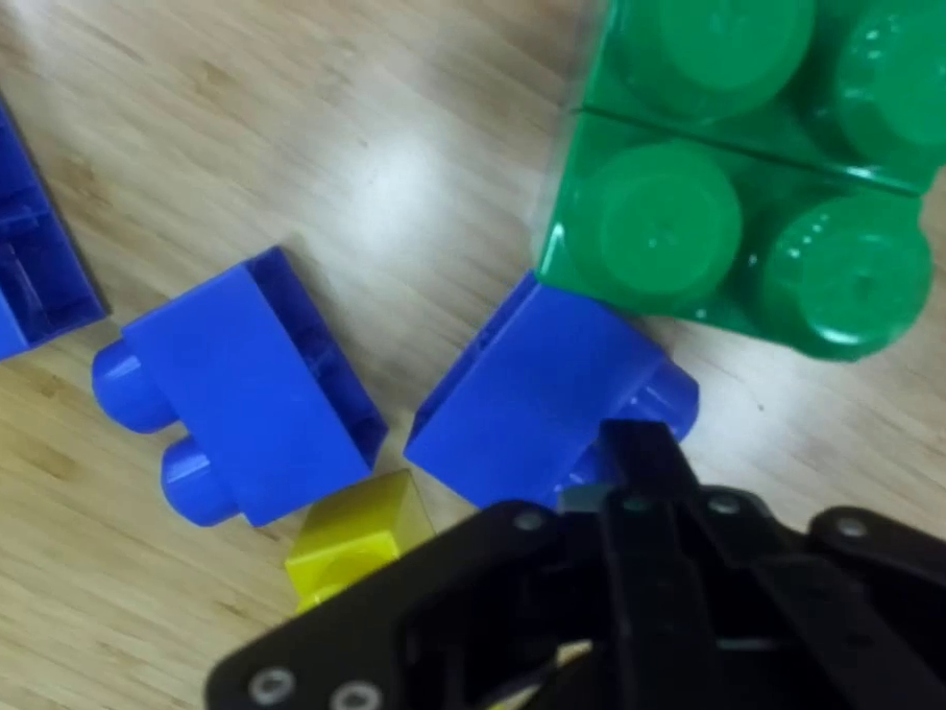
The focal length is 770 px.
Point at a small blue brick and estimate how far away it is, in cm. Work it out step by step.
Position in the image: (226, 363)
Opposite edges: (174, 300), (299, 507)
Span in the image = √((299 − 174)² + (507 − 300)²) = 242 px
Actual span ≈ 6.2 cm
Distance from the camera = focal length × actual span ÷ span in the image = 770 × 6.2 ÷ 242 = 19.7 cm
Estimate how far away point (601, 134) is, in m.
0.125
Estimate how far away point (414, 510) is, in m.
0.224
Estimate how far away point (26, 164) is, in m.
0.203
